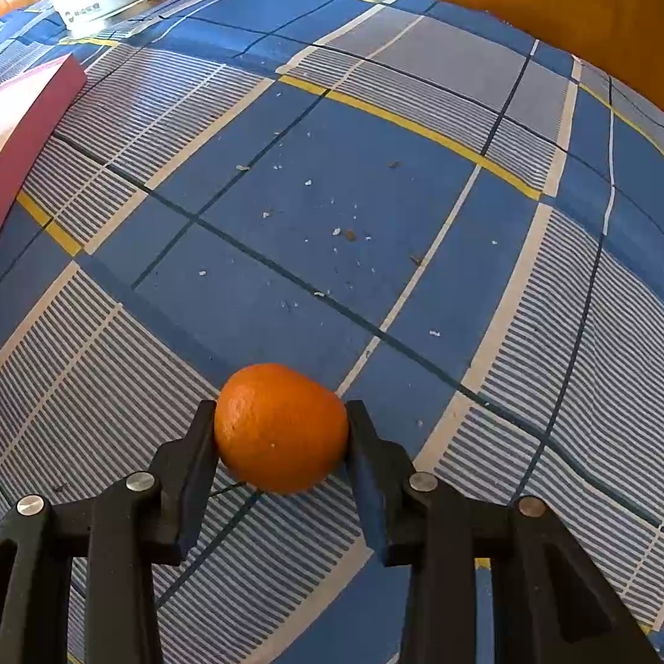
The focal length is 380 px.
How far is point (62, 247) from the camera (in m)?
0.170
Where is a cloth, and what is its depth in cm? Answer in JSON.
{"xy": [374, 190], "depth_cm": 16.2}
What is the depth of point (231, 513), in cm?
11.6
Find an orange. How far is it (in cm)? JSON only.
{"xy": [280, 427], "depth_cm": 9.3}
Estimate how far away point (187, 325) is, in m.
0.146
